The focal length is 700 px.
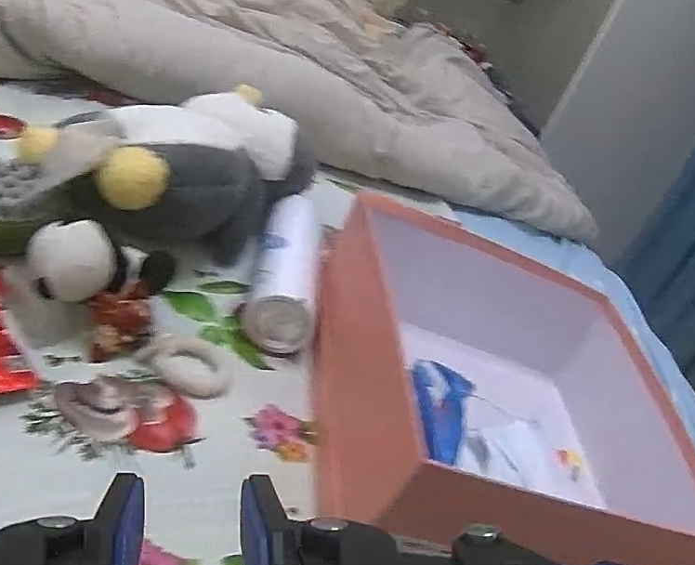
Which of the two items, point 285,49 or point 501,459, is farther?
point 285,49

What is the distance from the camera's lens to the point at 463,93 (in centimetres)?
140.0

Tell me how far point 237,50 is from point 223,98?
0.219 meters

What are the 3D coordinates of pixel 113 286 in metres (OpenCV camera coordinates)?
(-0.171, 0.002, 0.491)

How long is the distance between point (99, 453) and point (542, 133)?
2074 millimetres

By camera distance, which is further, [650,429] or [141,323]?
[650,429]

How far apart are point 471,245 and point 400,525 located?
35.9 centimetres

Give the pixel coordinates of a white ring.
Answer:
[191, 370]

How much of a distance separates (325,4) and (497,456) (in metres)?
0.998

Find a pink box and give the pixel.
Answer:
(419, 416)

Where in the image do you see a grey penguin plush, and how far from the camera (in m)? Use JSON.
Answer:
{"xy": [196, 175], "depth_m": 0.555}

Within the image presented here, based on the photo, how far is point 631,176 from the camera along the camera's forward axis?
8.072ft

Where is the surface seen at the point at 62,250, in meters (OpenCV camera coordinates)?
(-0.196, -0.024, 0.454)

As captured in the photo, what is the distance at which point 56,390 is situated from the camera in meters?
0.438

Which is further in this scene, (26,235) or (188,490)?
(26,235)

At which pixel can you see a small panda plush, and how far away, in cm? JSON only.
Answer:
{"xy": [75, 258], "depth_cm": 45.7}

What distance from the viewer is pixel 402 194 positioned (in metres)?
1.007

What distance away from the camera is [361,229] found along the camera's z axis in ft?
1.970

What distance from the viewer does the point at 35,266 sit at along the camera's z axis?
0.456 m

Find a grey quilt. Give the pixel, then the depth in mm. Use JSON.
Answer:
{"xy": [177, 17], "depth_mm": 874}

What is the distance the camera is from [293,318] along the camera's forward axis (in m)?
0.575

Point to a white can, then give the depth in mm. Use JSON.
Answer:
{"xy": [284, 277], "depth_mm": 589}

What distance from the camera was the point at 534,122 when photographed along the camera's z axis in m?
2.257
